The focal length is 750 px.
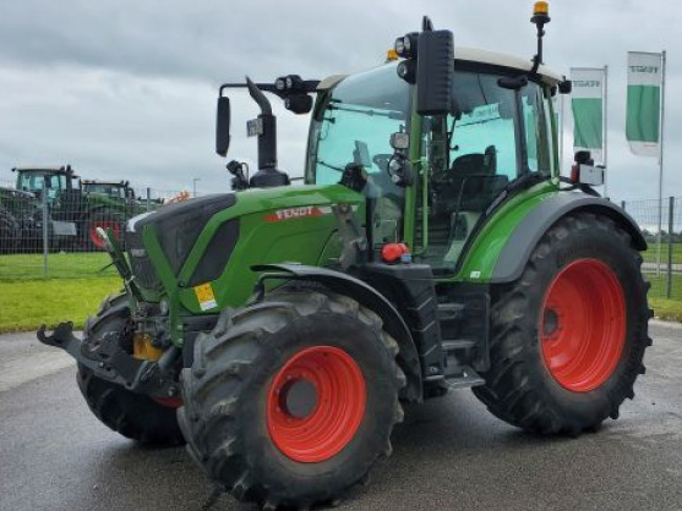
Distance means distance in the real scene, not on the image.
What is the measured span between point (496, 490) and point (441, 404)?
6.44 ft

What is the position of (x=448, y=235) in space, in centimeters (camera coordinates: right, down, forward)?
(71, -13, 489)

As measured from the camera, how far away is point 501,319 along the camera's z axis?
4.38m

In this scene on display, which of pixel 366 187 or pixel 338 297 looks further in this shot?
pixel 366 187

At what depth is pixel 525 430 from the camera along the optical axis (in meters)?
4.65

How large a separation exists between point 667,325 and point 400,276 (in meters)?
7.36

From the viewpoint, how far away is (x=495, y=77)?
496 cm

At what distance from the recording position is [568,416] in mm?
4558

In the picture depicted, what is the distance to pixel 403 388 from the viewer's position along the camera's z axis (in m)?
3.84

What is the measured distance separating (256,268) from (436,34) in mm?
1468

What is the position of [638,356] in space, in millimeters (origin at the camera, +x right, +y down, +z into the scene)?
(2035, 692, 5013)

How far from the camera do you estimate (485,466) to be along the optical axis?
4.12 m

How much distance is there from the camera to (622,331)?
505 cm

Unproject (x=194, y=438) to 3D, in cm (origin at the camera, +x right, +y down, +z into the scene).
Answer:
(-63, 79, 332)

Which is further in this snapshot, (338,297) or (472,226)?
(472,226)

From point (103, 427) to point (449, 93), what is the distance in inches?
129

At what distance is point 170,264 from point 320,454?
1275 mm

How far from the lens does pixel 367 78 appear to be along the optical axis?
16.2ft

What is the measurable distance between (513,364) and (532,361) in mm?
130

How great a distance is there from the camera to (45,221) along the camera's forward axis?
48.2 feet
